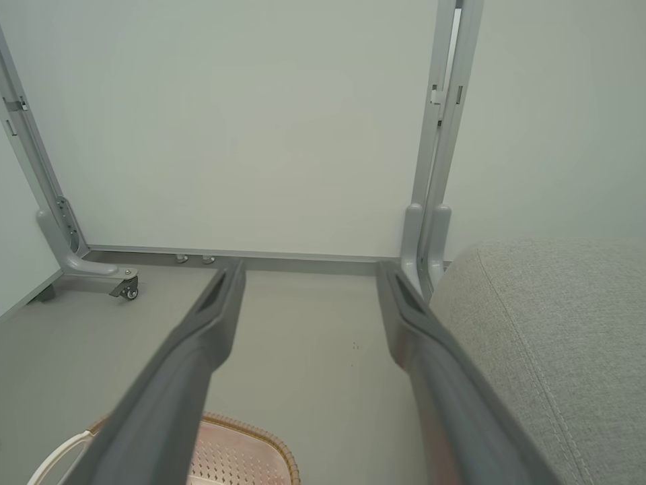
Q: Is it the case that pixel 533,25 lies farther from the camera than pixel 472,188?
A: No.
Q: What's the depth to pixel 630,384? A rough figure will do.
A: 26 cm.
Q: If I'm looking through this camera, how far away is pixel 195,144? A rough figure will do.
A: 78 cm.
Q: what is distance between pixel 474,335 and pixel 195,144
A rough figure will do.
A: 71 cm.
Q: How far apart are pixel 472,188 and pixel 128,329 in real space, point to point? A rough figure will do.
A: 89 cm.
